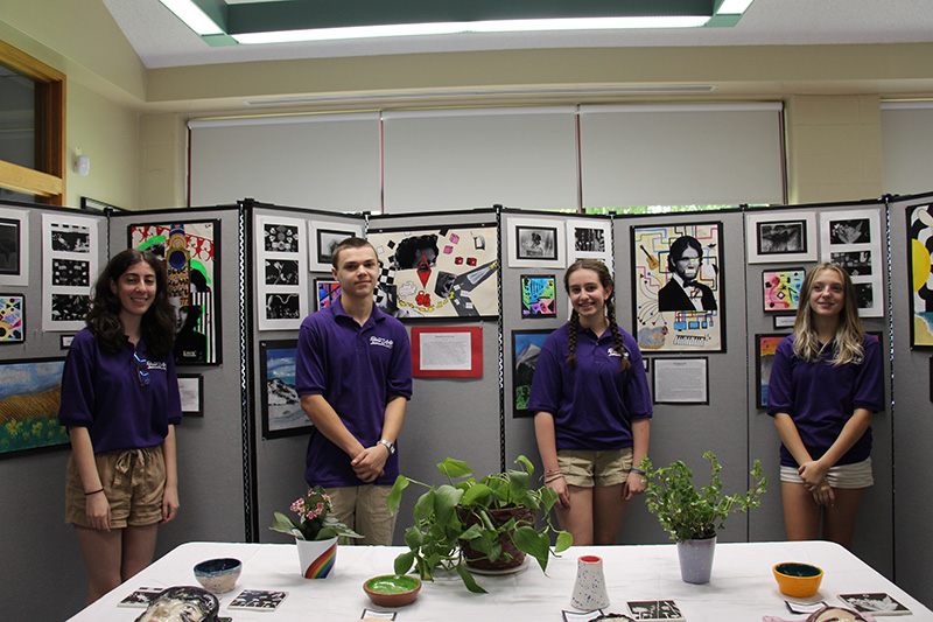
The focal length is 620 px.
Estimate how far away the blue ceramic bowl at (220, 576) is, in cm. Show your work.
Opposite edges: (193, 570), (241, 570)
True span ≈ 11.3 cm
Span in the image = 241 - 193 = 48 px
Depth = focal length * true span / span in the image = 620 * 11.3 / 48 = 146.0 cm
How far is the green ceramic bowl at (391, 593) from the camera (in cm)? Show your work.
Opposite edges: (362, 588), (420, 588)
True span ≈ 13.0 cm
Span in the image = 420 - 362 = 58 px
Depth = focal length * true span / span in the image = 620 * 13.0 / 58 = 139.0 cm
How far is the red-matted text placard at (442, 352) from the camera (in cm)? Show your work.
Opposite edges: (411, 351), (483, 351)
True span ≈ 35.2 cm
Span in the image = 483 - 411 = 72 px
Depth = focal length * true span / span in the image = 620 * 35.2 / 72 = 303.1 cm
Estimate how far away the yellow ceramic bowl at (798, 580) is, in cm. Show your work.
Opposite edges: (773, 573), (823, 573)
True span ≈ 11.2 cm
Span in the image = 823 - 773 = 50 px
Depth = focal length * true span / span in the image = 620 * 11.2 / 50 = 138.9 cm
